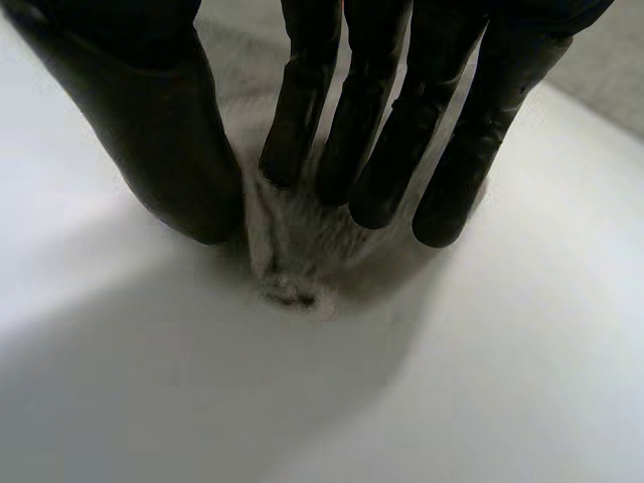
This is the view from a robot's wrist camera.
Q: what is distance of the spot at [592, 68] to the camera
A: 50.0 cm
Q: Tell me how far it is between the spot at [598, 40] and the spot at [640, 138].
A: 13.4 cm
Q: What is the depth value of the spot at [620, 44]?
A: 47.6 cm
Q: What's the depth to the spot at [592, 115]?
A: 50.6 cm
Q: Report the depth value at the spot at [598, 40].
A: 48.7 cm
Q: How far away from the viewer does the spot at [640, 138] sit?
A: 49.7 cm
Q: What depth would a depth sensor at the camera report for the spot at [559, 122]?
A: 41.9 cm
